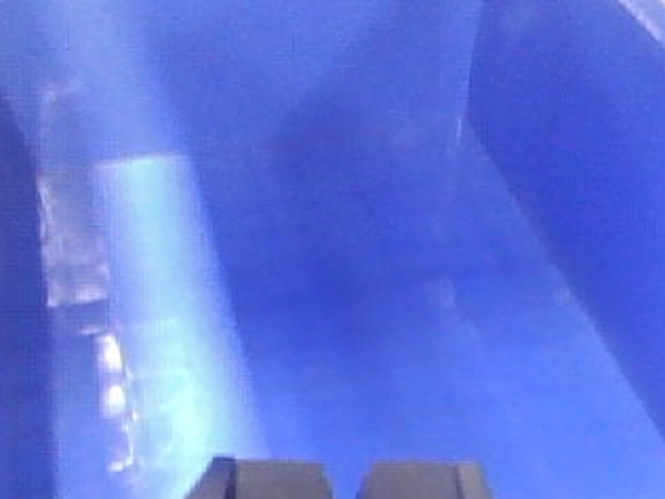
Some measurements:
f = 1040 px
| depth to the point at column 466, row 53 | 26.4 inches. |
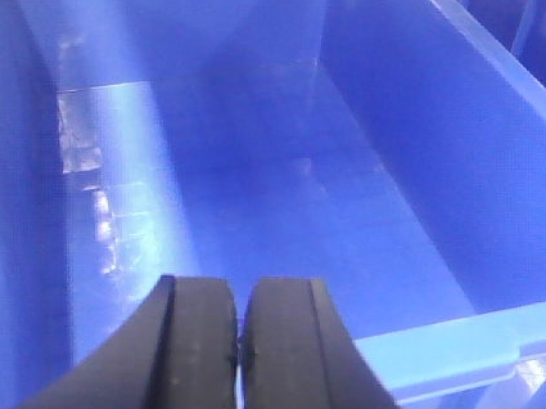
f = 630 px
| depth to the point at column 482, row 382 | 10.6 inches. |
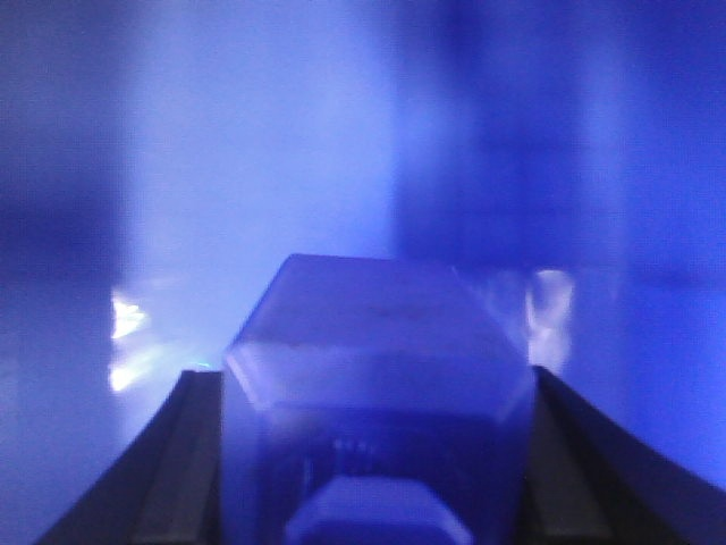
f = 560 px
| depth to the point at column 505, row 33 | 10.9 inches. |
